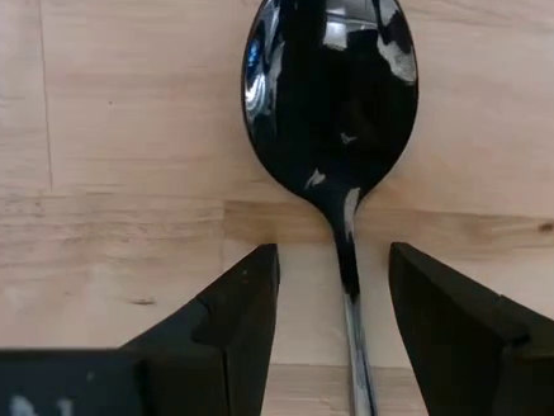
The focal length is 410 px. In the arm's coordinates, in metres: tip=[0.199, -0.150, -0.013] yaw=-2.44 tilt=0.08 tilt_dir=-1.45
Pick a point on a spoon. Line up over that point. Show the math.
Spoon: at (330, 74)
Where the gripper would land: (328, 255)
Error right in the picture ≈ -0.001 m
Error up in the picture ≈ 0.048 m
Picture right, in the arm's axes = (cos(yaw), sin(yaw)) = (cos(-2.44), sin(-2.44)) = (-0.764, -0.645)
Picture up, in the arm's axes = (-sin(yaw), cos(yaw)) = (0.645, -0.764)
Move = error right × picture right + error up × picture up = -0.001 × (-0.764, -0.645) + 0.048 × (0.645, -0.764) = (0.032, -0.036) m
New position = tip + move = (0.199, -0.150) + (0.032, -0.036) = (0.231, -0.186) m
Distance to move = √(0.032² + (-0.036)²) = 0.048 m
Already lined up (within 0.02 m)? 0.048 ≥ 0.02, so no
